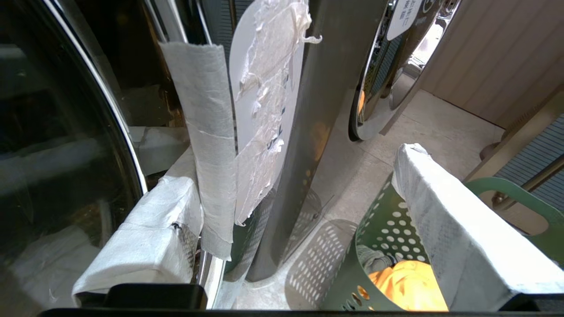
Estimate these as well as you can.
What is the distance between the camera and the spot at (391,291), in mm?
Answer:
approx. 459 mm
